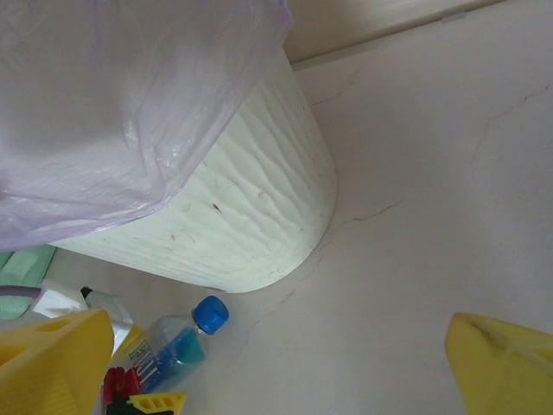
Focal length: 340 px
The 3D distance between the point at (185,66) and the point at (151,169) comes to 2 in.
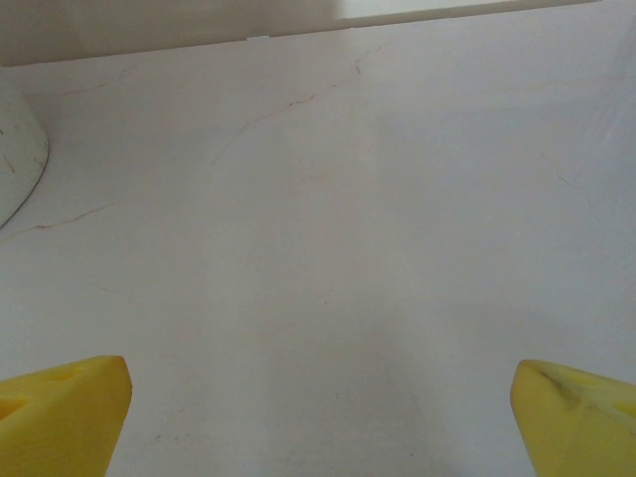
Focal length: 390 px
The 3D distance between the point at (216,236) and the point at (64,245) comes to 4 in.
